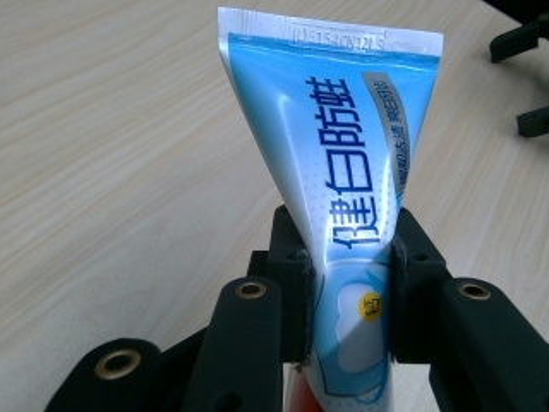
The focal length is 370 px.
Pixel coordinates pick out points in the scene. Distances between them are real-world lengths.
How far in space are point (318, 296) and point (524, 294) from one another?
0.648 ft

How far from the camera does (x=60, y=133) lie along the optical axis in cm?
21.4

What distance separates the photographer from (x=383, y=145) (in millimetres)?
86

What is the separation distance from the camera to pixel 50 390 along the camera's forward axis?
0.153m

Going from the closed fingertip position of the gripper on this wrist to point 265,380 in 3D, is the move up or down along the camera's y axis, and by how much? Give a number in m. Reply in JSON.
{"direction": "down", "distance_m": 0.016}

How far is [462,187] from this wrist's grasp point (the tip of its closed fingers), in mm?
180

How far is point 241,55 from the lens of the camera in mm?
87

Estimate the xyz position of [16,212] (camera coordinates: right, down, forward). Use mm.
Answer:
(-122, 3, 187)

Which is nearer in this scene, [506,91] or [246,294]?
[246,294]

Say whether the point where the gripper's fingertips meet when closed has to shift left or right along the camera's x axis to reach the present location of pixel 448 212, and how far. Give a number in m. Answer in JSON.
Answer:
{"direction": "right", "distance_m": 0.095}

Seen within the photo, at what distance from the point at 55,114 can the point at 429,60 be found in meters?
0.207

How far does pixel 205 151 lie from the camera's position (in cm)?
22.5

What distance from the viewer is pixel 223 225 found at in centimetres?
20.3

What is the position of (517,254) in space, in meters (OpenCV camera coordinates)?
(0.158, 0.032, 0.228)

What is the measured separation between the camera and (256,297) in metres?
0.070

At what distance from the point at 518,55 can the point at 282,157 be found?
0.398 m

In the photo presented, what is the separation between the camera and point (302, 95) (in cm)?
8.7

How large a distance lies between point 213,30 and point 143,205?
157 millimetres

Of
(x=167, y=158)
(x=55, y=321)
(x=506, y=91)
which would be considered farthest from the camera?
(x=506, y=91)

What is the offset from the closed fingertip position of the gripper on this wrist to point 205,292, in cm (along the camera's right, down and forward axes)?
(-5.3, 3.4, 7.0)

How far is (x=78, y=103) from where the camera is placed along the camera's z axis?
22.6 centimetres

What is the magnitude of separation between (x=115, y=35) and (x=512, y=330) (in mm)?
285

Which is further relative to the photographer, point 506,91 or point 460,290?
point 506,91

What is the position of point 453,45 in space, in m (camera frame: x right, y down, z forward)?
(0.174, -0.156, 0.345)

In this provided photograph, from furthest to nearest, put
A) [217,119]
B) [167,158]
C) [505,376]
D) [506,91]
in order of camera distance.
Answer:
1. [506,91]
2. [217,119]
3. [167,158]
4. [505,376]

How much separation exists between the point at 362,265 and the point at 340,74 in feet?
0.150

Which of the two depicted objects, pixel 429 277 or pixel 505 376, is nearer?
pixel 505 376
